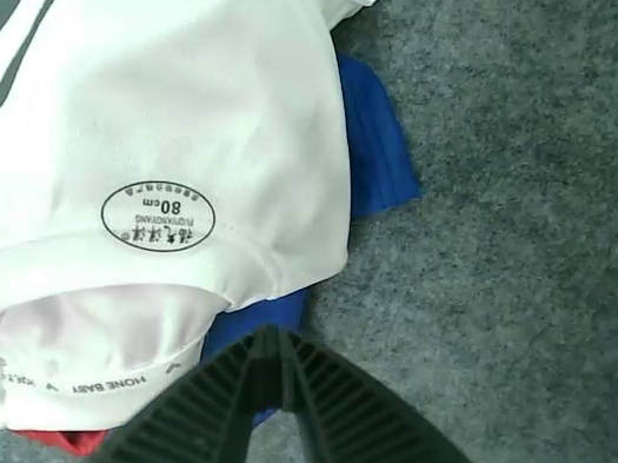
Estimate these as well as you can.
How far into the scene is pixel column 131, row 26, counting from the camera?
14.6 cm or so.
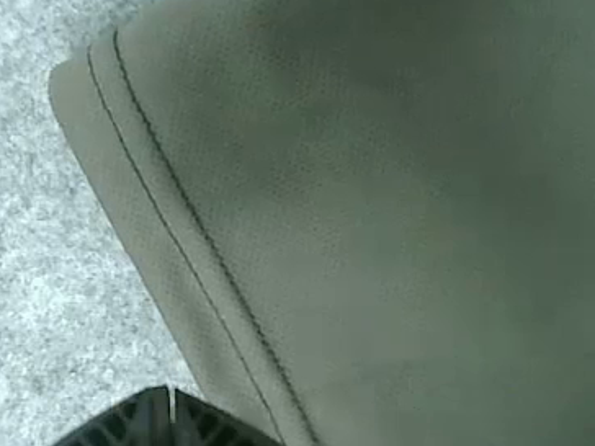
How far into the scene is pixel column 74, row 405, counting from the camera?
18.2 cm or so.
